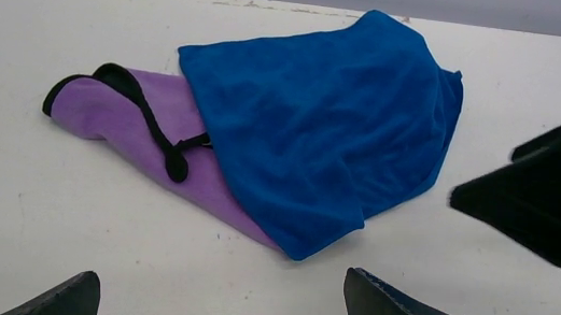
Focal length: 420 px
[request] For the blue towel near x=331, y=125, what's the left/right correction for the gripper (cm)? Round it. Leave out the unit. Use signs: + is right.
[reply] +11
[request] Measure the sideways offset of the purple towel near x=103, y=105 from the jaws. Use cm. Round it. Leave out the unit. Count right as positive.
[reply] -13
[request] What is the remaining forward travel for the fingers to reach the purple towel near x=103, y=105 (cm)? Round it. Leave out the unit.
[reply] 27
[request] The blue towel near x=331, y=125 — how far ahead of the fingertips along the approach axis (cm)? Round it. Leave out the unit.
[reply] 30
